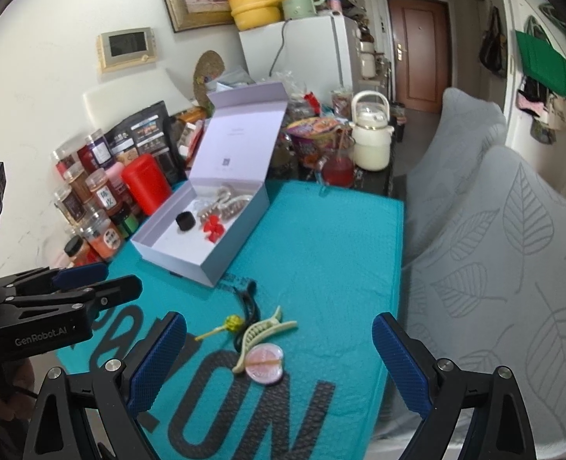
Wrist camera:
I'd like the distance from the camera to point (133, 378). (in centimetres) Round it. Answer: about 6 centimetres
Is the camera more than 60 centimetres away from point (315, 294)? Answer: no
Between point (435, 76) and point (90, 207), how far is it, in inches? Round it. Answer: about 162 inches
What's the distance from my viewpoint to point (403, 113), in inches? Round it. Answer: about 93 inches
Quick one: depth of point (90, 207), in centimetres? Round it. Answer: about 48 centimetres
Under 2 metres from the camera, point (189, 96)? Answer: yes
